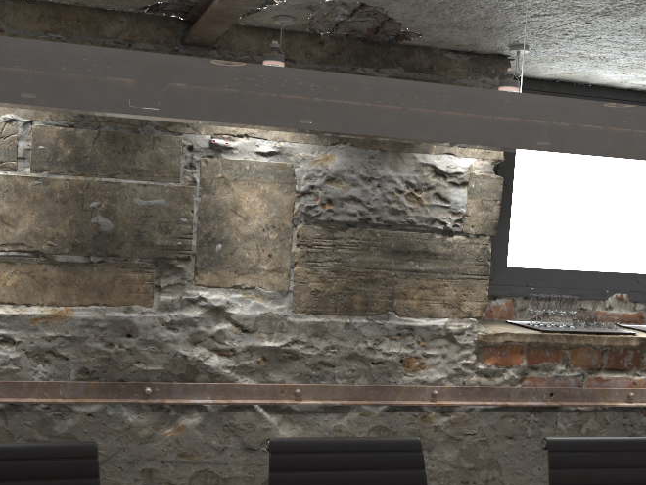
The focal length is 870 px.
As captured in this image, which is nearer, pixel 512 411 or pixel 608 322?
pixel 512 411

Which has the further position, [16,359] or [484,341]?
[484,341]

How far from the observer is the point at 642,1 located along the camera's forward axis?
2.60 metres

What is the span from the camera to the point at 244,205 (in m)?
3.17

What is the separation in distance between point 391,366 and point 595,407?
939 millimetres

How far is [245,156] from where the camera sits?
10.4ft

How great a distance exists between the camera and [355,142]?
330 cm

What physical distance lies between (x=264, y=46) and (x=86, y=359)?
4.24 ft

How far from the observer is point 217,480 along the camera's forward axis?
3177mm

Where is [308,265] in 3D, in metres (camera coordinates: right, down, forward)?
(-0.05, 0.08, 3.26)

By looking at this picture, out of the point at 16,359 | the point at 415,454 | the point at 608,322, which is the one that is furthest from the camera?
the point at 608,322

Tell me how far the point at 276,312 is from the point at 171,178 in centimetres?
63

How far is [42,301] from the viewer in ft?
9.70

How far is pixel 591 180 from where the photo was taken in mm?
4087

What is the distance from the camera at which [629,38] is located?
3.08 m

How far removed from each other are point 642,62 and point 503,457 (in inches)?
64.7

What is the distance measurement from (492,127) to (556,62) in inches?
76.2

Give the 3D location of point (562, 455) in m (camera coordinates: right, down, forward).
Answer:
(0.73, 0.65, 2.70)

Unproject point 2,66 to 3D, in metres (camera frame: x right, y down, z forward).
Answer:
(-0.55, -0.30, 1.46)

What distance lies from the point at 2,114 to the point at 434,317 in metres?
1.77

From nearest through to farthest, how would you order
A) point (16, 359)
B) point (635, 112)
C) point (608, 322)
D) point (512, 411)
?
point (635, 112) < point (16, 359) < point (512, 411) < point (608, 322)

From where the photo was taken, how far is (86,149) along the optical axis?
2985mm
